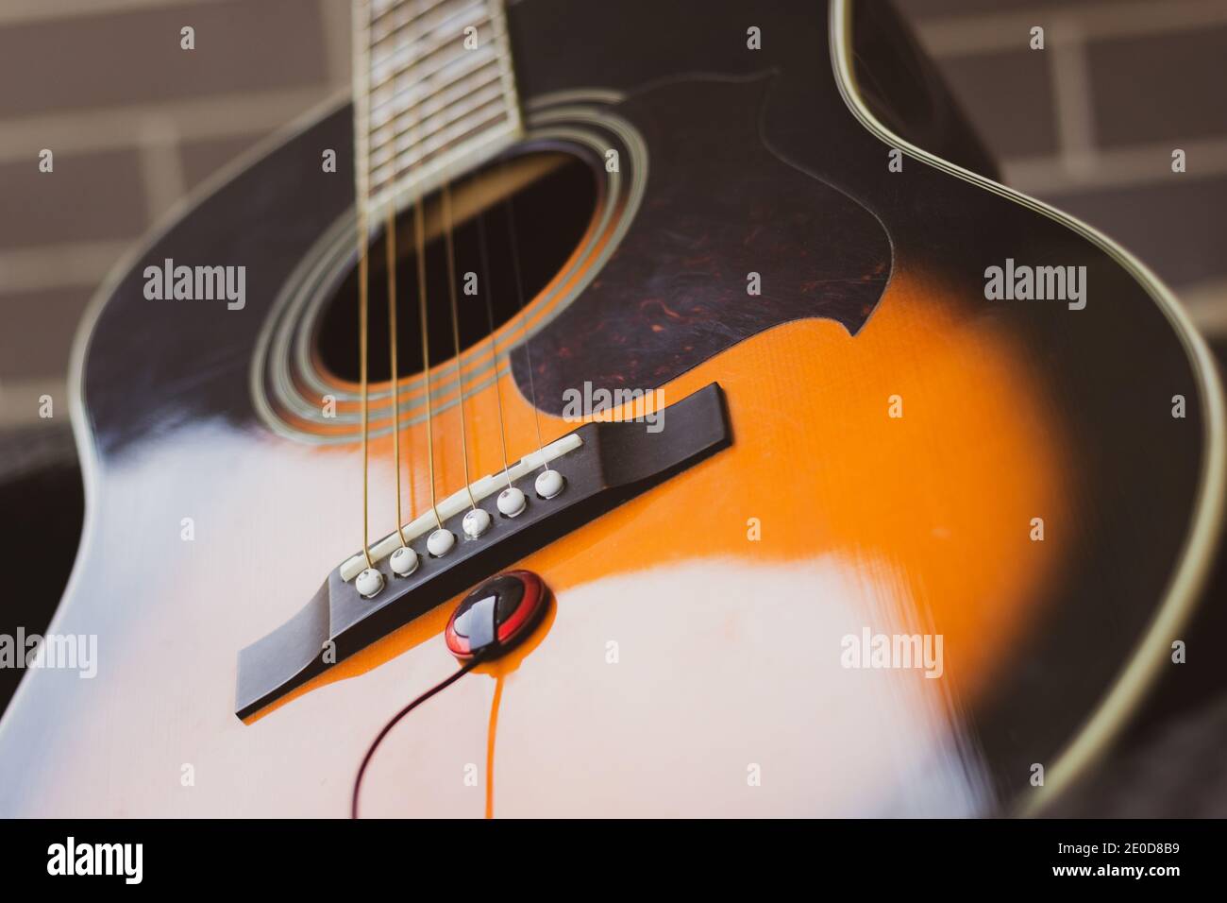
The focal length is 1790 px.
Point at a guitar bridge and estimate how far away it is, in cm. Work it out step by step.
Position in the image: (503, 544)
Endpoints: (238, 681), (724, 400)
Span in the image = √((724 − 238)² + (681 − 400)²) = 561 px
Actual span ≈ 14.6 cm
Distance from the camera = focal length × actual span ÷ span in the image = 1790 × 14.6 ÷ 561 = 46.6 cm
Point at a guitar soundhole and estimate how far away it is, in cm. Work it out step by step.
Position in the image: (474, 207)
Endpoints: (322, 364), (592, 170)
Span in the image = √((592 − 322)² + (364 − 170)²) = 332 px
Actual span ≈ 11.3 cm
Distance from the camera = focal length × actual span ÷ span in the image = 1790 × 11.3 ÷ 332 = 60.9 cm
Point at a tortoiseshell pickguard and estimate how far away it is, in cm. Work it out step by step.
Position in the image: (708, 248)
Endpoints: (528, 396), (808, 175)
Span in the image = √((808 − 528)² + (396 − 175)²) = 357 px
Actual span ≈ 10.2 cm
Distance from the camera = focal length × actual span ÷ span in the image = 1790 × 10.2 ÷ 357 = 51.1 cm
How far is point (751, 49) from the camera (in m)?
0.58
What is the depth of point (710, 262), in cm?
51.3
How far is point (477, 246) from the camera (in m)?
0.61
